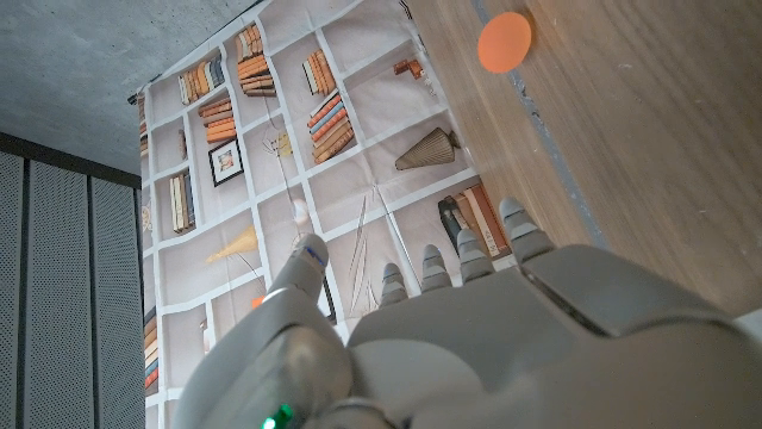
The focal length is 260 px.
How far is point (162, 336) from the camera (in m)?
0.601
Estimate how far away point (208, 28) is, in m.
0.892
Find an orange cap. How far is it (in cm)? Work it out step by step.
Pixel: (506, 33)
Edge pixels: (482, 35), (528, 50)
Apparent size = sqrt((528 - 482)^2 + (50 - 35)^2) = 48 px
Real size: about 4.1 cm
Depth = focal length * real size / apparent size = 260 * 4.1 / 48 = 22.2 cm
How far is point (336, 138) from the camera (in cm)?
60.2
